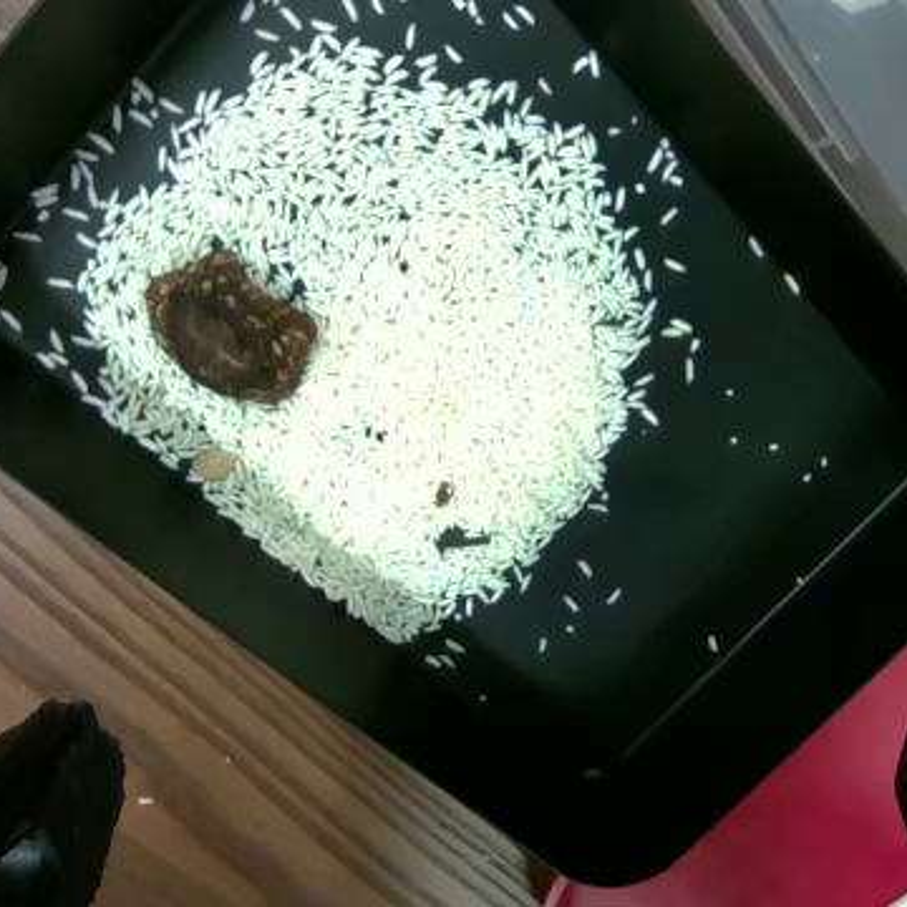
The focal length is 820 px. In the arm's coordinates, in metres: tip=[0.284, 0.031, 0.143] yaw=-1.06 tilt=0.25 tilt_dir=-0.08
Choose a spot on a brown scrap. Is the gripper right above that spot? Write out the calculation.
Brown scrap: at (238, 338)
Spot straight below the gripper: (435, 445)
Error right in the picture ≈ -0.049 m
Error up in the picture ≈ 0.035 m
Picture right, in the arm's axes = (cos(yaw), sin(yaw)) = (cos(-1.06), sin(-1.06)) = (0.489, -0.872)
Picture up, in the arm's axes = (-sin(yaw), cos(yaw)) = (0.872, 0.489)
Move = error right × picture right + error up × picture up = -0.049 × (0.489, -0.872) + 0.035 × (0.872, 0.489) = (0.007, 0.060) m
New position = tip + move = (0.284, 0.031) + (0.007, 0.060) = (0.291, 0.091) m
Distance to move = √(0.007² + 0.060²) = 0.060 m
Lined up (within 0.02 m)? 0.060 ≥ 0.02, so no
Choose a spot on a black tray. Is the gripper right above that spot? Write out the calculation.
Black tray: at (636, 726)
Spot straight below the gripper: (435, 445)
Error right in the picture ≈ 0.068 m
Error up in the picture ≈ -0.102 m
Picture right, in the arm's axes = (cos(yaw), sin(yaw)) = (cos(-1.06), sin(-1.06)) = (0.489, -0.872)
Picture up, in the arm's axes = (-sin(yaw), cos(yaw)) = (0.872, 0.489)
Move = error right × picture right + error up × picture up = 0.068 × (0.489, -0.872) + (-0.102) × (0.872, 0.489) = (-0.056, -0.109) m
New position = tip + move = (0.284, 0.031) + (-0.056, -0.109) = (0.228, -0.078) m
Distance to move = √((-0.056)² + (-0.109)²) = 0.123 m
Lined up (within 0.02 m)? 0.123 ≥ 0.02, so no
